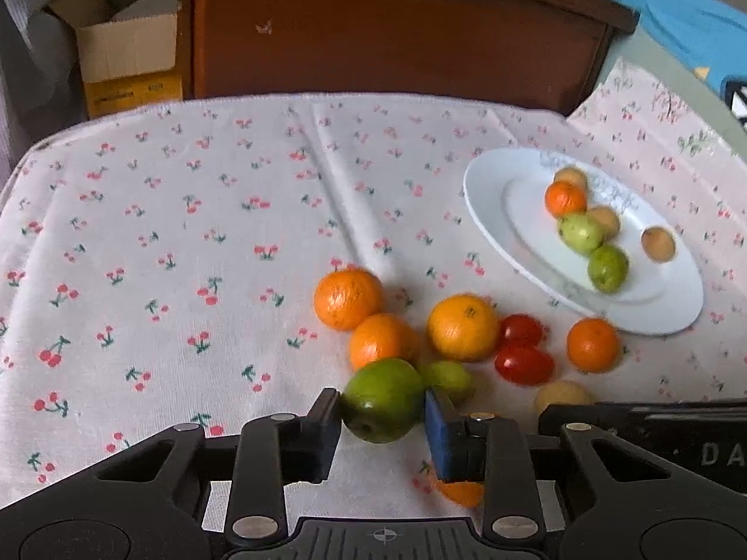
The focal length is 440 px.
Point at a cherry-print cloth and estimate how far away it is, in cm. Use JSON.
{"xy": [153, 254], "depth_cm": 21.8}
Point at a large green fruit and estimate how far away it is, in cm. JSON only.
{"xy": [384, 399], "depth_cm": 14.1}
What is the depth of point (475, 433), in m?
0.103
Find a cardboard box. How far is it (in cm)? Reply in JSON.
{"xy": [126, 59], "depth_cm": 38.3}
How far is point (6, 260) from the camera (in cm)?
19.0
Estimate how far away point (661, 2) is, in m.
0.336
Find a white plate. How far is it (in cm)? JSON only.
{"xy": [506, 182], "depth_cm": 32.0}
